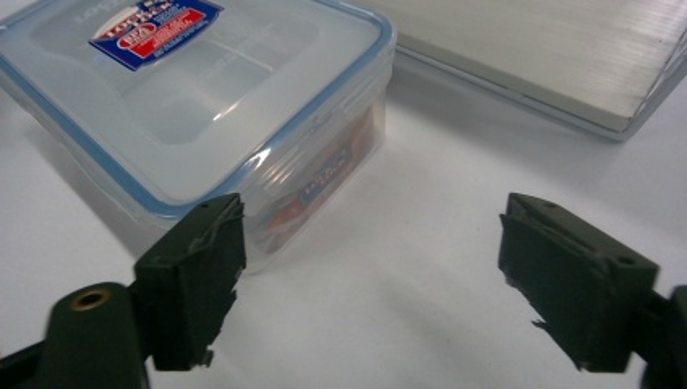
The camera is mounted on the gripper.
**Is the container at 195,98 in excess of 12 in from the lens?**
no

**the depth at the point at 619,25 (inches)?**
8.2 in

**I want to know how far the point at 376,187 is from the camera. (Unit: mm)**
186 mm

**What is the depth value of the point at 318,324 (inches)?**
6.0 in

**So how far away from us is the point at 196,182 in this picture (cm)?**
12.7 cm

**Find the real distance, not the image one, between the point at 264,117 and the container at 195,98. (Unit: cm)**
3.3 cm

